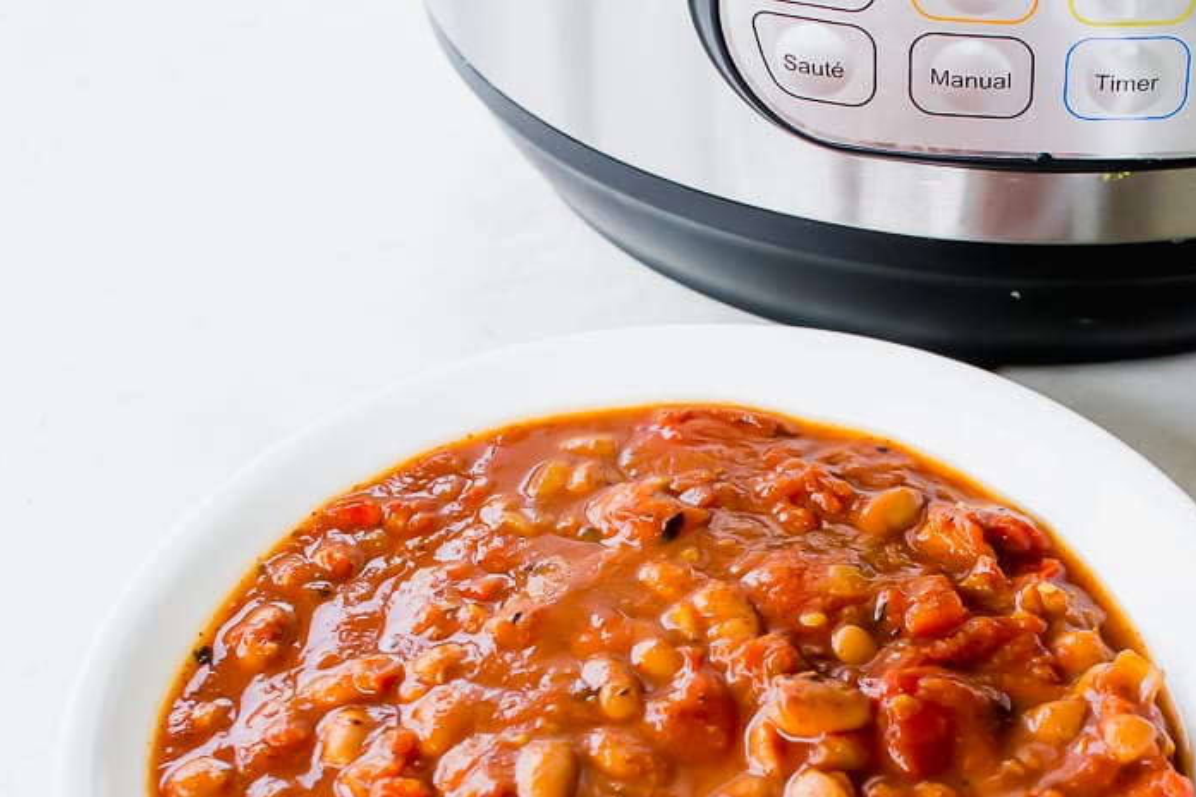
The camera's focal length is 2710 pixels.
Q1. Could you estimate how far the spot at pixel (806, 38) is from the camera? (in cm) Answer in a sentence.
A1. From the viewpoint of this photo, the spot at pixel (806, 38) is 56.7 cm away.

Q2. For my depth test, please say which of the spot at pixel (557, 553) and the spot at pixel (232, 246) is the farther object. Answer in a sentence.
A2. Measured from the camera, the farther of the spot at pixel (557, 553) and the spot at pixel (232, 246) is the spot at pixel (232, 246).

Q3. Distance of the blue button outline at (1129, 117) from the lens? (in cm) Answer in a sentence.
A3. The distance between the lens and the blue button outline at (1129, 117) is 57.1 cm.

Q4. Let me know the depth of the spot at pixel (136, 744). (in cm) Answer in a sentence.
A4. The range from the camera to the spot at pixel (136, 744) is 53.9 cm.

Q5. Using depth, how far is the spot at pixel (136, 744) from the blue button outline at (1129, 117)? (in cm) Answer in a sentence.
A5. The distance separating the spot at pixel (136, 744) and the blue button outline at (1129, 117) is roughly 24.1 cm.

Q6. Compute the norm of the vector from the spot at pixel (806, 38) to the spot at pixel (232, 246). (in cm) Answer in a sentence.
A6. The 3D distance between the spot at pixel (806, 38) and the spot at pixel (232, 246) comes to 21.6 cm.

